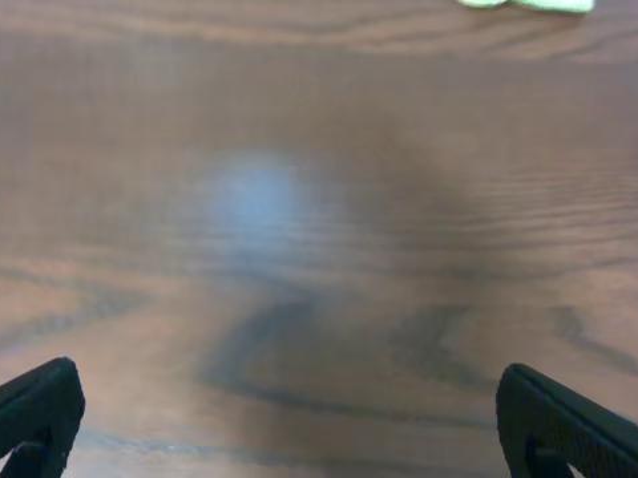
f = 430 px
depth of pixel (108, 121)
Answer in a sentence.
Its depth is about 24.3 centimeters.

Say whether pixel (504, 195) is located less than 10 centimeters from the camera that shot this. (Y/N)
N

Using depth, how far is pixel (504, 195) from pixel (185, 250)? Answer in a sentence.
I'd say 18.0 centimeters.

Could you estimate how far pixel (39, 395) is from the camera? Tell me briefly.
Roughly 7.8 centimeters from the viewpoint.

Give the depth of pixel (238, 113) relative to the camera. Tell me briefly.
25.7 centimeters from the camera.

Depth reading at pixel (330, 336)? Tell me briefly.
Looks like 20.4 centimeters.

